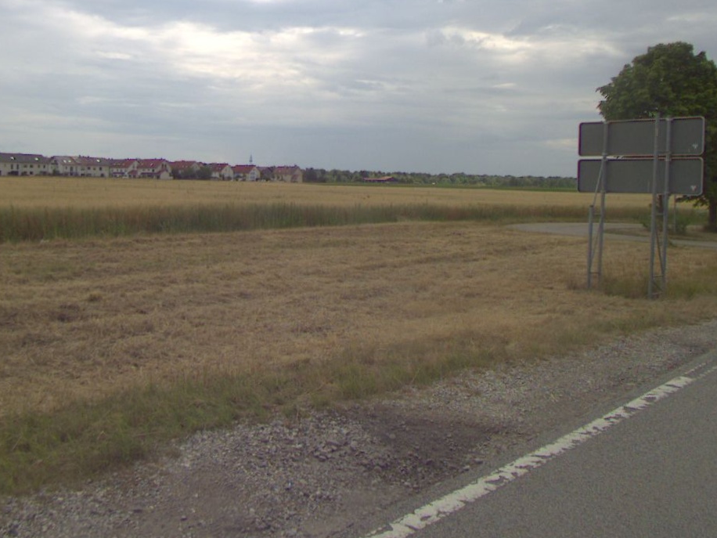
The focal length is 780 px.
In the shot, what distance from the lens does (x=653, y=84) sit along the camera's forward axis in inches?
1387

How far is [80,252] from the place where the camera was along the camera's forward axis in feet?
51.1

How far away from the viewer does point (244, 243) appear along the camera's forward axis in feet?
66.0

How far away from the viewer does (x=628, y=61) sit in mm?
37267

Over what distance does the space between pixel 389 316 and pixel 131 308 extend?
331 centimetres

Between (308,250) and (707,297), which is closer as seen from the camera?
(707,297)

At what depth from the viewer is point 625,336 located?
8.71 m

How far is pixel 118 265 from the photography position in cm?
1435

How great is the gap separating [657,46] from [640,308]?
29859 mm

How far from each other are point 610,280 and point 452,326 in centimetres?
567

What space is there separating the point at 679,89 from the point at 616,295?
99.8ft

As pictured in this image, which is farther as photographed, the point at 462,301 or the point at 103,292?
the point at 462,301

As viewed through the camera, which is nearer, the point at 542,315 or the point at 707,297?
the point at 542,315

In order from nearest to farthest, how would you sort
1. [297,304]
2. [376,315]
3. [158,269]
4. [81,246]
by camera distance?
1. [376,315]
2. [297,304]
3. [158,269]
4. [81,246]

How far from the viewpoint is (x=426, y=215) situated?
1528 inches

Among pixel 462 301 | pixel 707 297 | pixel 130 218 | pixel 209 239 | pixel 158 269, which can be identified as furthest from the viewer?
pixel 130 218

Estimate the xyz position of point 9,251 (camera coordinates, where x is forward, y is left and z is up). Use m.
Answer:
(15.44, 7.29, 0.31)

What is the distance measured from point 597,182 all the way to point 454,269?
129 inches

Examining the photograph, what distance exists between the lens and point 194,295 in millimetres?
10993

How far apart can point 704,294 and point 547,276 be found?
2850 millimetres

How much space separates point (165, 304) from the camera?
1030 centimetres

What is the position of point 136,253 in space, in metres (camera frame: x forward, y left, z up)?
(16.62, 4.87, 0.31)

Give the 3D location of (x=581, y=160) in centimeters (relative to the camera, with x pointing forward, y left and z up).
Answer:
(1474, -398, 193)
